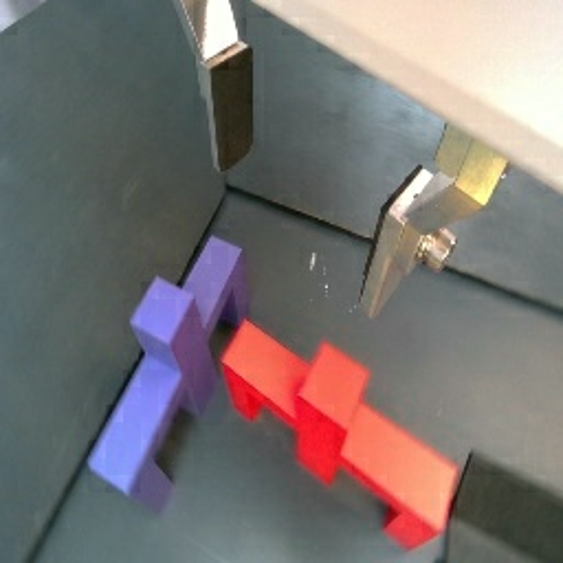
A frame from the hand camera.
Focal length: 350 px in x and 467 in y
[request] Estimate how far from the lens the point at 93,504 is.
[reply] 26.6 centimetres.
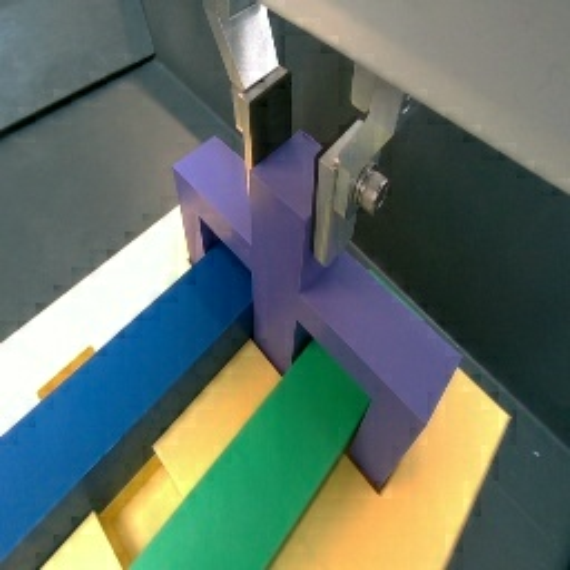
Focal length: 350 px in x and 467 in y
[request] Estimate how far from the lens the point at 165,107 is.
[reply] 39.7 centimetres.
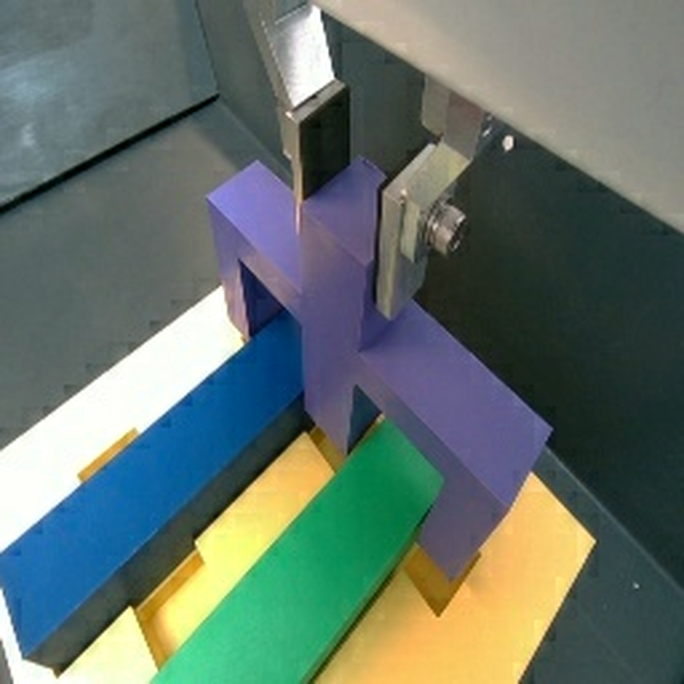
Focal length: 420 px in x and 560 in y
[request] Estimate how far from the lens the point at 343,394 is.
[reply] 18.0 centimetres.
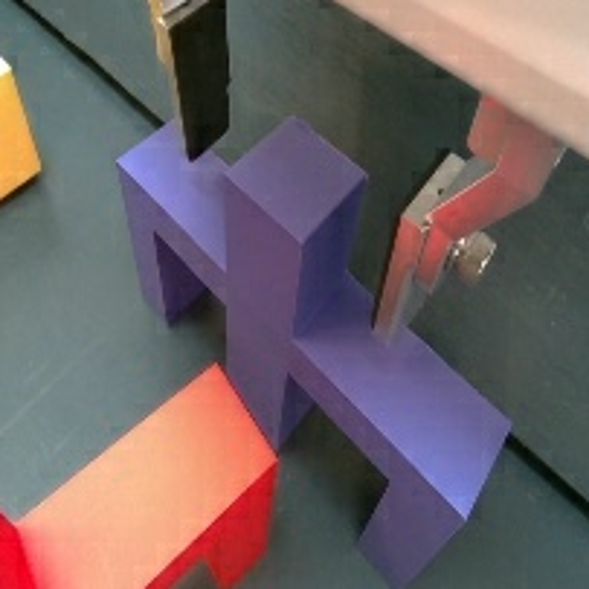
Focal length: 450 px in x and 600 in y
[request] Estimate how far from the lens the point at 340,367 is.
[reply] 14.3 centimetres.
